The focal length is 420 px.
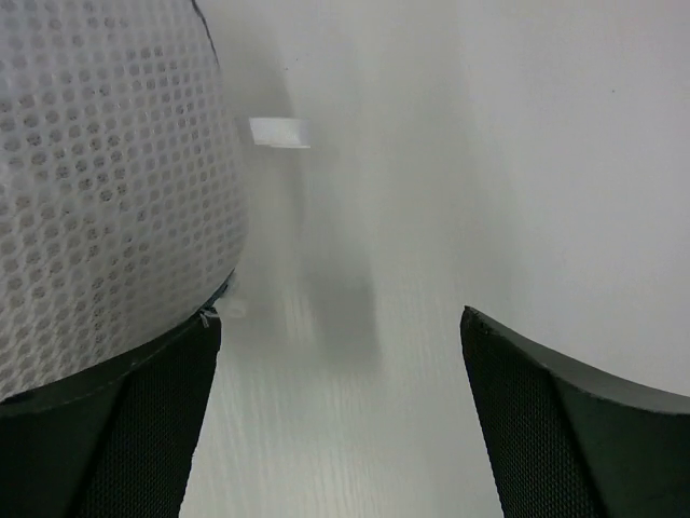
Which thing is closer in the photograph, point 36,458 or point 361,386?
point 36,458

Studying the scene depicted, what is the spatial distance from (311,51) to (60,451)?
0.22 metres

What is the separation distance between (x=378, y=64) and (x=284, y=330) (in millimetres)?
157

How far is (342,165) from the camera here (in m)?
0.23

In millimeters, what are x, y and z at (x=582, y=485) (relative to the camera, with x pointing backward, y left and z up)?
(-75, -43, -40)

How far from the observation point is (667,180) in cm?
27.3

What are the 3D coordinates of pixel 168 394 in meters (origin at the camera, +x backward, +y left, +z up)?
(-0.106, 0.044, -0.034)

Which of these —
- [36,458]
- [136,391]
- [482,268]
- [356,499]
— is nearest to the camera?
[36,458]

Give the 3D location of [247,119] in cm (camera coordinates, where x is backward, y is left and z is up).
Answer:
(-22.2, 5.0, 7.4)

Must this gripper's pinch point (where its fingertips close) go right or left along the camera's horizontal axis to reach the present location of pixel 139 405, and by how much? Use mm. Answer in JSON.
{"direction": "left", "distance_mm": 43}

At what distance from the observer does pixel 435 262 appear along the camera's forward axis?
0.24 meters

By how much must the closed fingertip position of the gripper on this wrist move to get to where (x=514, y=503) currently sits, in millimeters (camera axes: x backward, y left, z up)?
(44, -45, -40)

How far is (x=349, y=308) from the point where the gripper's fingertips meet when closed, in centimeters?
7.8

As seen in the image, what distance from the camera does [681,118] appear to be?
278 mm

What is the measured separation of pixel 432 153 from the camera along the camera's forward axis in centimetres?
24.1

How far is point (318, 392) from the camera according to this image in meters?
0.22

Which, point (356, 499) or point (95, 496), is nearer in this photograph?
point (95, 496)

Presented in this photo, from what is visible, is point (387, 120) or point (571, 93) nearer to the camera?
point (387, 120)

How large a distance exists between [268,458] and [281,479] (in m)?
0.01

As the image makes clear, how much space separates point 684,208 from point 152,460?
1.088ft

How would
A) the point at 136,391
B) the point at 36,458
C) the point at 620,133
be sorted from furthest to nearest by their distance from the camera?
the point at 620,133 → the point at 136,391 → the point at 36,458

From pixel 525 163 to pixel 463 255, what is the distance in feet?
0.23

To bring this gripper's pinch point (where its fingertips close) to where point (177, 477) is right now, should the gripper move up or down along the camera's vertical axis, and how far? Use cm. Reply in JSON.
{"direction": "down", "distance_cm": 3.8}

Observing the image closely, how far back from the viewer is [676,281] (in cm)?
27.0

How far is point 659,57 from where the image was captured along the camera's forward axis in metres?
0.28

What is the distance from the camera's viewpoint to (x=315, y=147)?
228 millimetres

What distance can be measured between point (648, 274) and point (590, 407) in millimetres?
247
